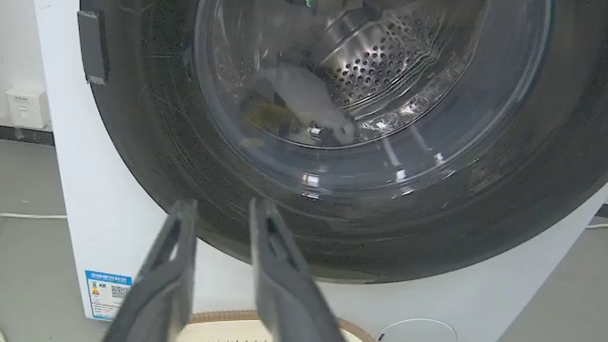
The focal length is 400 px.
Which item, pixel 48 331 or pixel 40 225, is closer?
pixel 48 331

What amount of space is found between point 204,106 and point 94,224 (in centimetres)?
22.5

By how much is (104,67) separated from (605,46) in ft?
1.347

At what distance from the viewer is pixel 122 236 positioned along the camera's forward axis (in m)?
0.480

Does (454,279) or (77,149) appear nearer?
(77,149)

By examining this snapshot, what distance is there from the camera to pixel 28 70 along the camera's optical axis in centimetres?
90.3

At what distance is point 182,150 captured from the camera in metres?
0.388

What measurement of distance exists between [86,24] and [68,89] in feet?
0.297

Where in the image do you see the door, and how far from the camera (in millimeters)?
(150, 132), 373 millimeters

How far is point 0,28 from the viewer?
844 mm

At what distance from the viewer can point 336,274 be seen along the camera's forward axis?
0.458 m

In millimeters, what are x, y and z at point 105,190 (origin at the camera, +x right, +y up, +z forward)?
(-237, -23, 442)

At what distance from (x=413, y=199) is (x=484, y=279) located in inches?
7.48

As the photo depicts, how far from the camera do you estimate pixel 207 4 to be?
358 mm

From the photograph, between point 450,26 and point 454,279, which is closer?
point 450,26

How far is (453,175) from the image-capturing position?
42.2 centimetres

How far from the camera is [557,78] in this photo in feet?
1.222

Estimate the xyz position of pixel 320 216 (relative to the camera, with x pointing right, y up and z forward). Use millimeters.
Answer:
(16, -48, 426)
